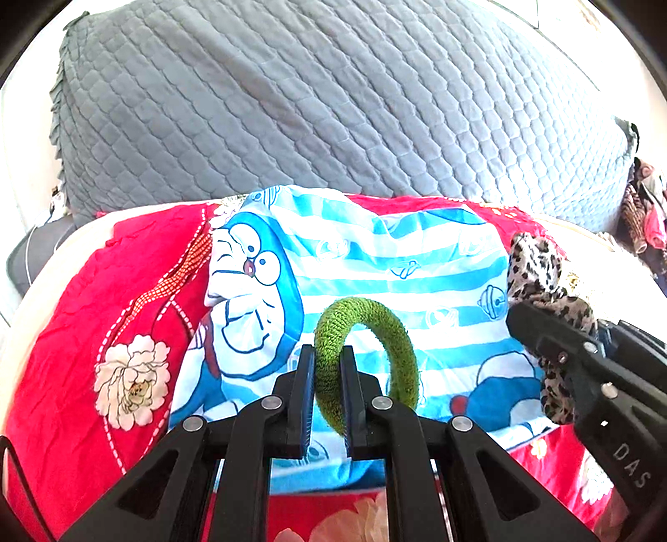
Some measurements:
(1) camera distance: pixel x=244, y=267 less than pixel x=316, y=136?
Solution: Yes
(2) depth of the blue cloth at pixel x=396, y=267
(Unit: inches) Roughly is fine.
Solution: 10
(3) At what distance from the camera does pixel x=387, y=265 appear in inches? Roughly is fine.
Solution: 10
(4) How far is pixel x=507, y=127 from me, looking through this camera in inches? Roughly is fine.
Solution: 16
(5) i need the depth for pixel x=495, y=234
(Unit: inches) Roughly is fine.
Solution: 10
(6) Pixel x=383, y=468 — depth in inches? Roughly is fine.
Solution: 5
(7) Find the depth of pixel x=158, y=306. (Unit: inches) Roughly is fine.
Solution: 9
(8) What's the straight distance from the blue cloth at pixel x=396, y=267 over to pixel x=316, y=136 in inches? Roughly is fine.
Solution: 12
